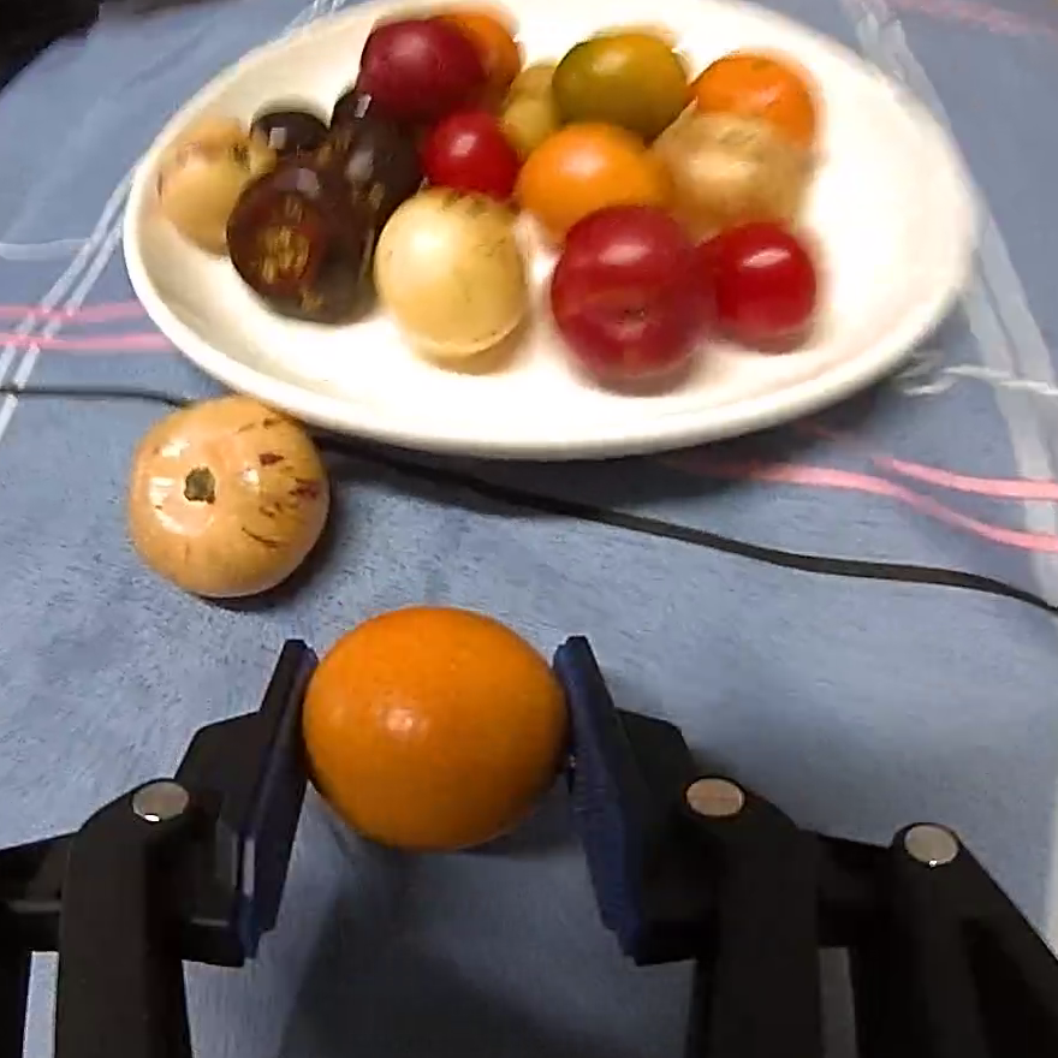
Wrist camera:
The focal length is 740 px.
<question>would the orange @ [434, 715] be more than 0.02 metres across
True or false?</question>
<answer>true</answer>
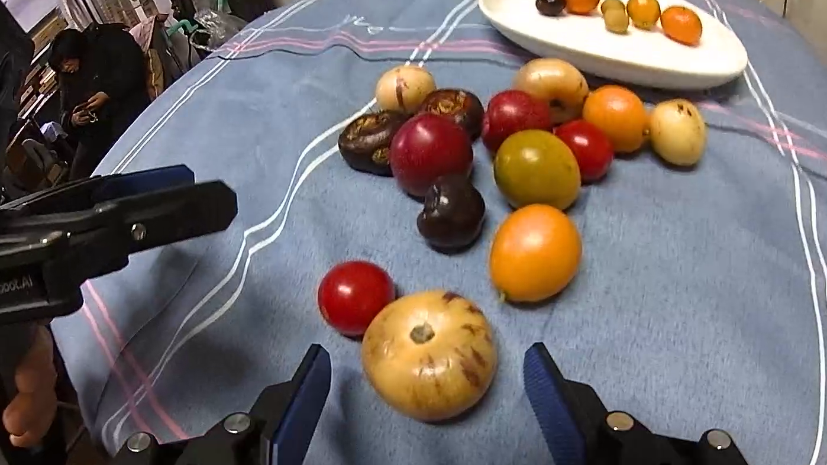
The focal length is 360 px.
<question>would the speckled yellow fruit @ [429, 355] be more than 0.1 metres across
True or false?</question>
<answer>false</answer>
